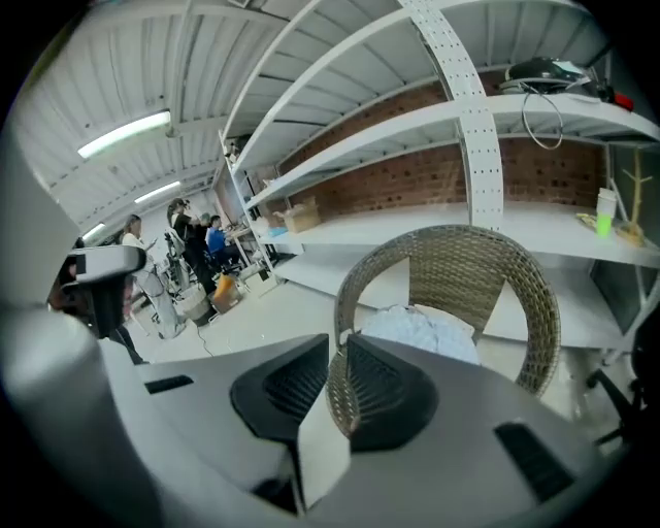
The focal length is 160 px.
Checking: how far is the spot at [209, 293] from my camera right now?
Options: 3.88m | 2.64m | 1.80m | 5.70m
1.80m
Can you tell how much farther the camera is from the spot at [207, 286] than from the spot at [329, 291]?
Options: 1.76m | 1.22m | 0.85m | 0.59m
0.59m
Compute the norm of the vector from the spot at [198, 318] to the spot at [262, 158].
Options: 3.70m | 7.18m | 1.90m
1.90m
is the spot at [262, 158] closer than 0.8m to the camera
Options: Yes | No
No
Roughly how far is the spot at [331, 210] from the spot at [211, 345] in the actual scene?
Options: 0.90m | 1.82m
1.82m
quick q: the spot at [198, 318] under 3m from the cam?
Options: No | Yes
Yes
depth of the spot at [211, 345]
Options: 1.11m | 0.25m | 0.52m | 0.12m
1.11m
